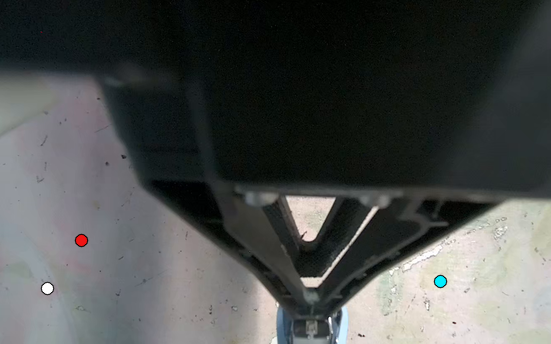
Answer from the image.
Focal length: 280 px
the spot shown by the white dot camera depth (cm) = 25.6
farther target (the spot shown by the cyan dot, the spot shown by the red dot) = spot shown by the red dot
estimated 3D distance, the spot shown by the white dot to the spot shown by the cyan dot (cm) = 32.5
